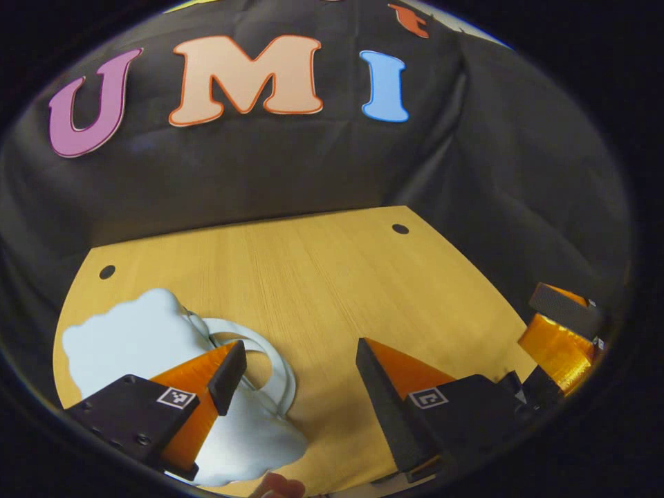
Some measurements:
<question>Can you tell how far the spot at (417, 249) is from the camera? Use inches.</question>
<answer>22.3 inches</answer>
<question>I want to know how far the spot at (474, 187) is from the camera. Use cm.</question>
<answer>63.8 centimetres</answer>
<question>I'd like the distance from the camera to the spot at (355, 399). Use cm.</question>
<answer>23.3 centimetres</answer>
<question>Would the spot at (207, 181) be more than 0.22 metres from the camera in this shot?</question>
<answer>yes</answer>
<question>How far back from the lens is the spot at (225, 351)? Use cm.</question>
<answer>11.7 centimetres</answer>
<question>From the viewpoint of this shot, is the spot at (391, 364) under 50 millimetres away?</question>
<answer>no</answer>
